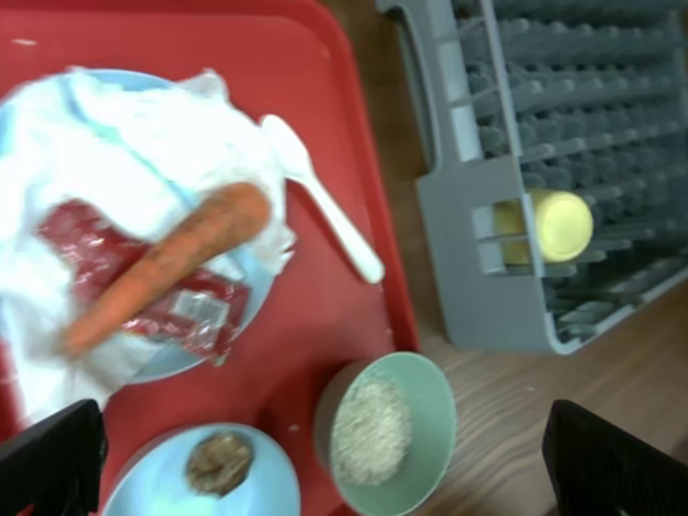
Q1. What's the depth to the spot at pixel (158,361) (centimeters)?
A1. That's 27.8cm.

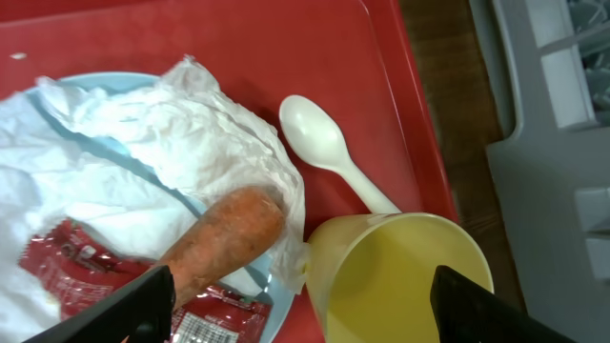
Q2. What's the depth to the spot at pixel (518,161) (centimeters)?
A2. That's 21.6cm.

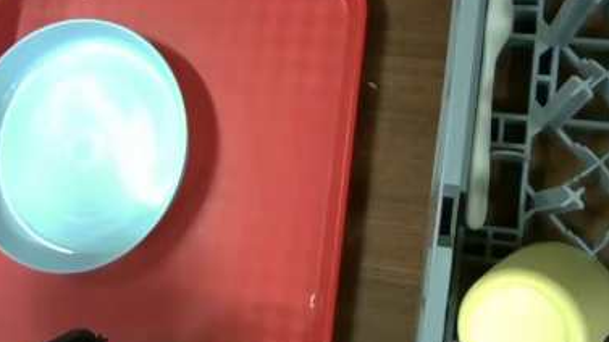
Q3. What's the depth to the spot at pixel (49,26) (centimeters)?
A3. That's 39.9cm.

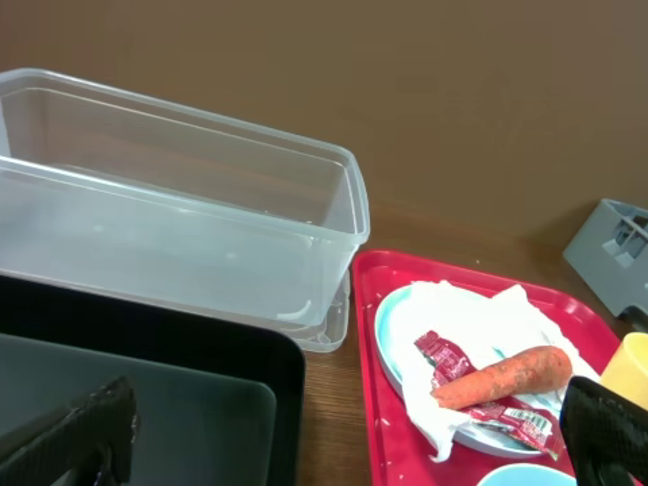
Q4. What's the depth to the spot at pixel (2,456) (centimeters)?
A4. That's 6.4cm.

